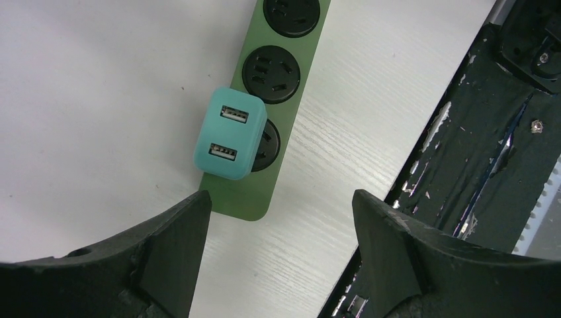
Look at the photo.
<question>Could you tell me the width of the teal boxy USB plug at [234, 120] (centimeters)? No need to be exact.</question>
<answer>Just about 3 centimeters.</answer>
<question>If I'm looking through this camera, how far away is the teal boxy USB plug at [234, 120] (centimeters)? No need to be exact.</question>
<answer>Maybe 13 centimeters.</answer>
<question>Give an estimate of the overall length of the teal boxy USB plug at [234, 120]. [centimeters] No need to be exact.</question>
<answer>That's around 4 centimeters.</answer>
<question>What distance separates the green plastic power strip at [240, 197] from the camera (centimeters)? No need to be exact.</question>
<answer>18 centimeters, roughly.</answer>
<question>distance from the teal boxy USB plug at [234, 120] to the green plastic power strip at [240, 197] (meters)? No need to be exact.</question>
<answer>My estimate is 0.06 meters.</answer>
